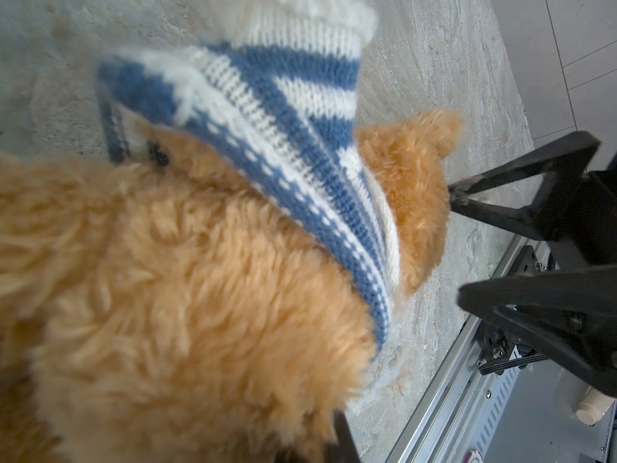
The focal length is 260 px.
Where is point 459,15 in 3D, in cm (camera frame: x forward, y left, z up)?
(36.9, -21.0, 27.9)

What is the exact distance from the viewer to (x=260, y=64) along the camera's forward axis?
64 millimetres

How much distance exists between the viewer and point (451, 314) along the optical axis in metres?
0.307

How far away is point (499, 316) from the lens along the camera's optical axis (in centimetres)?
11.9

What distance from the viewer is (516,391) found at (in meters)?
0.362

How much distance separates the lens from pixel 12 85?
0.448 ft

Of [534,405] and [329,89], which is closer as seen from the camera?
[329,89]

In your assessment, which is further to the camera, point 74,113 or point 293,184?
point 74,113

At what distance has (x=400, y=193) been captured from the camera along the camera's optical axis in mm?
127

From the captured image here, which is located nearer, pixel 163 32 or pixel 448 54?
pixel 163 32

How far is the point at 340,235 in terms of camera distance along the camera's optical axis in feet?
0.232

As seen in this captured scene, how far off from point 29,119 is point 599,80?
2.339 ft

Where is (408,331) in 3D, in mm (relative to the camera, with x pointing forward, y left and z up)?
(265, -106, -99)

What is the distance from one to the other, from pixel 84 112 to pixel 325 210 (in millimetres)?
161

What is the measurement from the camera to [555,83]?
465mm

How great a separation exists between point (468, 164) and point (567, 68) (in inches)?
12.02

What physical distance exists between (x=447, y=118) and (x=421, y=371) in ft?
0.786
